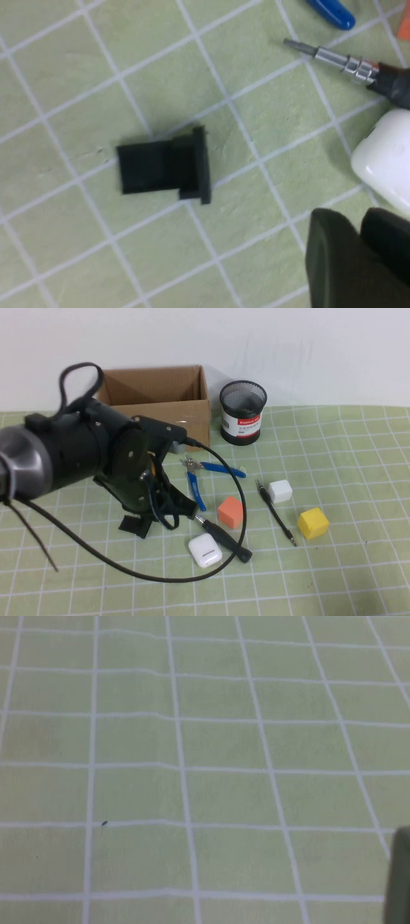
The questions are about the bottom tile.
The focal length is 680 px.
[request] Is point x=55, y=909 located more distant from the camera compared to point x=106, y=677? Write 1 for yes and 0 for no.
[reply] 0
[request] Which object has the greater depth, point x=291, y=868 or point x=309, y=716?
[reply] Point x=309, y=716
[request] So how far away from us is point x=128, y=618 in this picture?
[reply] Around 464 millimeters
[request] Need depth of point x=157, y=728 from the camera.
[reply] Around 387 millimeters
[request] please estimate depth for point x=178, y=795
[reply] Around 353 millimeters
